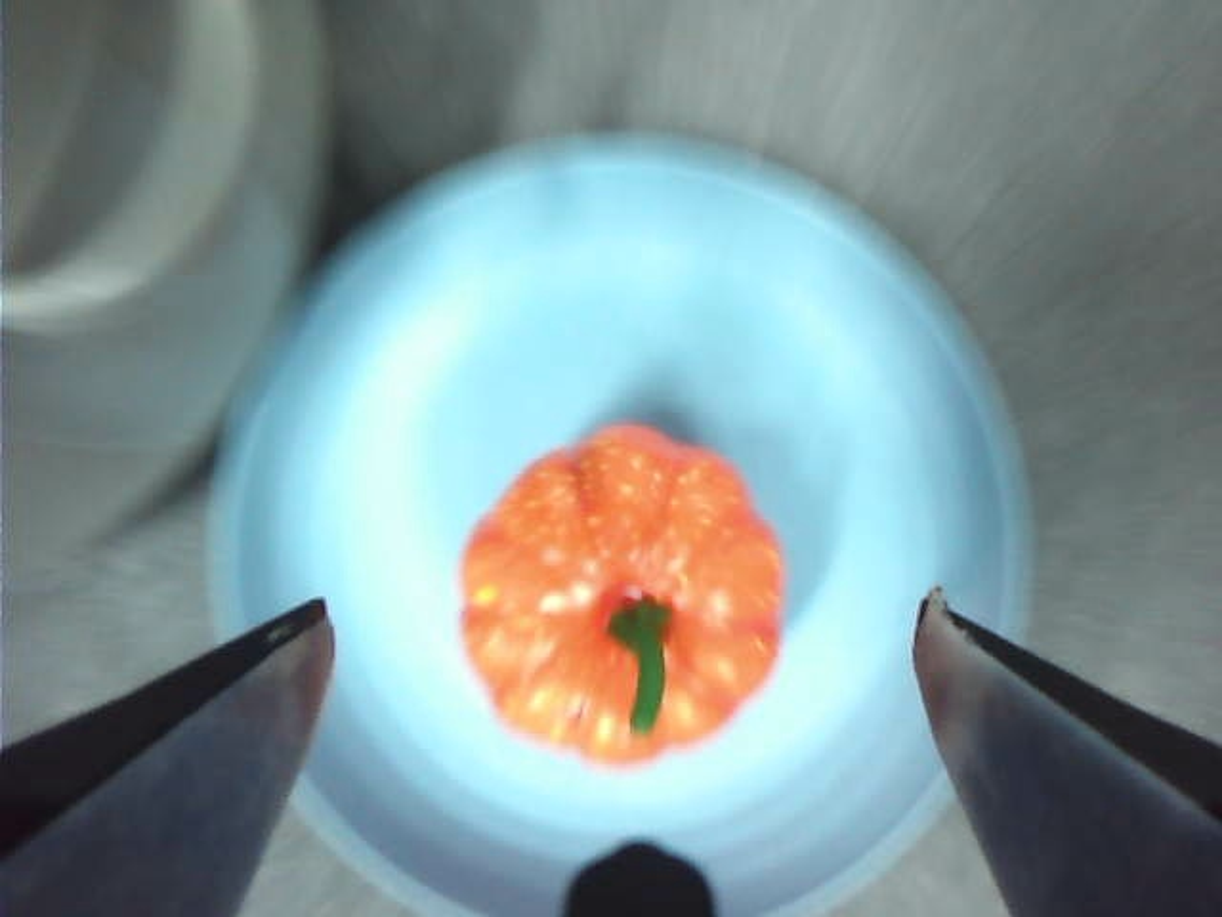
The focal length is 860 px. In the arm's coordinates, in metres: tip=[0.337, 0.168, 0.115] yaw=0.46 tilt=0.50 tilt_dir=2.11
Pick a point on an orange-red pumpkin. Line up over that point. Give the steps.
Orange-red pumpkin: pixel (625, 595)
Going straight down, the gripper lands at: (633, 608)
Error right in the image: about -0.002 m
Error up in the image: about 0.003 m
Image right, in the arm's axes = (cos(yaw), sin(yaw)) = (cos(0.46), sin(0.46)) = (0.896, 0.444)
Image up, in the arm's axes = (-sin(yaw), cos(yaw)) = (-0.444, 0.896)
Move = error right * image right + error up * image up = -0.002 * (0.896, 0.444) + 0.003 * (-0.444, 0.896) = (-0.003, 0.002) m
Goal = tip + move = (0.337, 0.168) + (-0.003, 0.002) = (0.334, 0.170) m
Distance to move = sqrt((-0.003)^2 + 0.002^2) = 0.004 m
Lined up before moving (within 0.02 m)? 0.004 < 0.02, so yes
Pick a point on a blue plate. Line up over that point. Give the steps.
Blue plate: pixel (575, 308)
Going straight down, the gripper lands at: (633, 608)
Error right in the image: about -0.019 m
Error up in the image: about 0.080 m
Image right, in the arm's axes = (cos(yaw), sin(yaw)) = (cos(0.46), sin(0.46)) = (0.896, 0.444)
Image up, in the arm's axes = (-sin(yaw), cos(yaw)) = (-0.444, 0.896)
Move = error right * image right + error up * image up = -0.019 * (0.896, 0.444) + 0.080 * (-0.444, 0.896) = (-0.053, 0.063) m
Goal = tip + move = (0.337, 0.168) + (-0.053, 0.063) = (0.284, 0.231) m
Distance to move = sqrt((-0.053)^2 + 0.063^2) = 0.082 m
Lined up before moving (within 0.02 m)? 0.082 >= 0.02, so no
